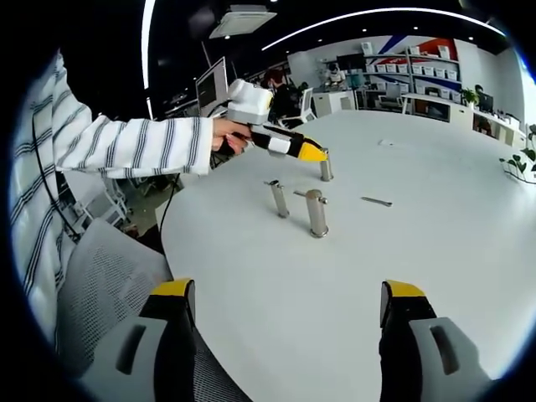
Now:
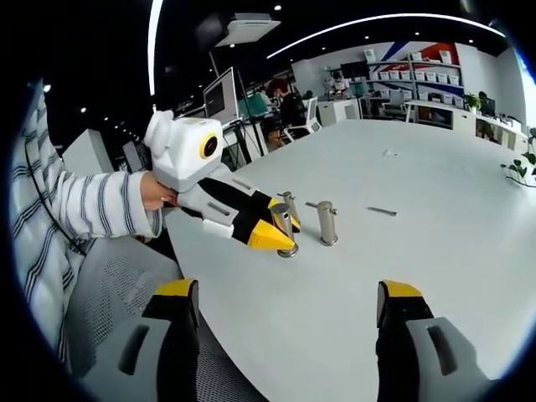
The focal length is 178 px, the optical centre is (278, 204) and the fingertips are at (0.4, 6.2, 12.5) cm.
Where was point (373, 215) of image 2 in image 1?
[367, 205]
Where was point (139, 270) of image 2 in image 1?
[128, 265]
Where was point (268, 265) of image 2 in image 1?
[256, 257]
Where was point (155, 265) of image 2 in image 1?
[144, 259]
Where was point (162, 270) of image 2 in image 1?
[152, 264]
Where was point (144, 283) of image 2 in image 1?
[134, 278]
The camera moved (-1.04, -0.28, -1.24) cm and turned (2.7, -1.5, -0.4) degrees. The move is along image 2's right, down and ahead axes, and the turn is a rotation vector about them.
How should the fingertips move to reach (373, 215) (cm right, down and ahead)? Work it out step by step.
Same point in image 1: (367, 205)
Lens distortion: small
Corrected for the turn = (367, 205) rotated by (-2.7, 1.5, 0.4) degrees = (373, 214)
Parallax in y = 214 - 215 = -1 px, too small to triangulate
Depth: about 26.5 cm
Right of the camera: about 15.8 cm
Down from the camera: about 1.7 cm
From the fingertips = (right, down, depth) - fingertips = (15.8, 1.7, 26.5) - (0.4, 6.2, 12.5) = (15.4, -4.5, 14.0) cm
Between the fingers? no
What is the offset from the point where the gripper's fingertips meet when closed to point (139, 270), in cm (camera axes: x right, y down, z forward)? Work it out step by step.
Same point in image 1: (128, 265)
Lens distortion: too large to triangulate
Depth: about 20.7 cm
Right of the camera: about -22.5 cm
Down from the camera: about 10.8 cm
From the fingertips = (right, down, depth) - fingertips = (-22.5, 10.8, 20.7) - (0.4, 6.2, 12.5) = (-22.9, 4.6, 8.2) cm
Between the fingers? no
